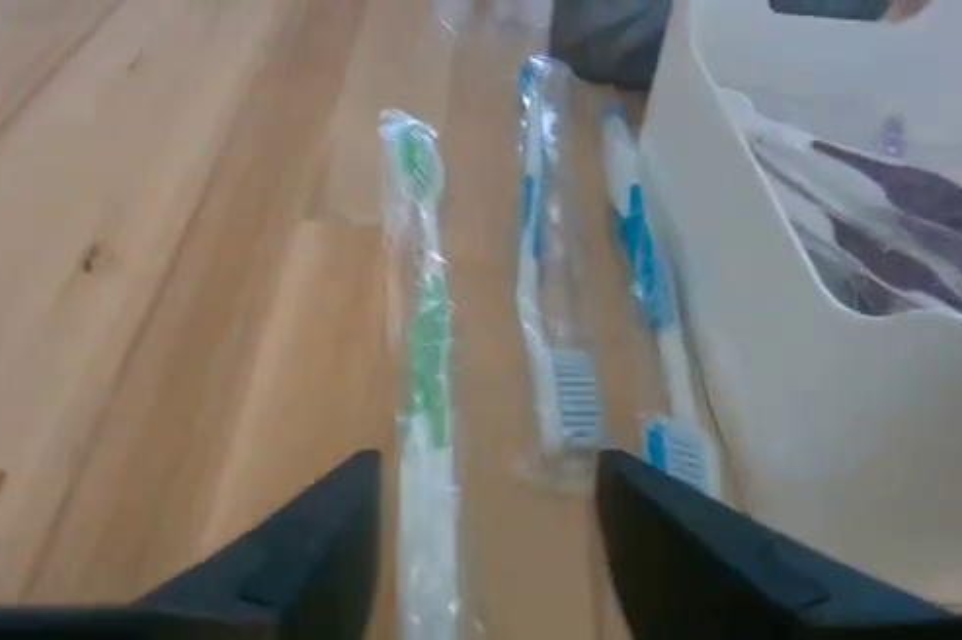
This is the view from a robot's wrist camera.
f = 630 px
Operator: Is the white tray at column 871, row 352 within a 10 centimetres straight-line reach from the fingertips of the gripper?
[A] Yes [B] No
Robot: [A]
Operator: Is the robot's gripper left of the green-and-white wrapped toothbrush at column 422, row 391 in this frame?
[A] Yes [B] No
Robot: [B]
Operator: Depth from the camera, the green-and-white wrapped toothbrush at column 422, row 391 as reference: is the white tray at column 871, row 352 closer or farther?
[A] closer [B] farther
Robot: [A]
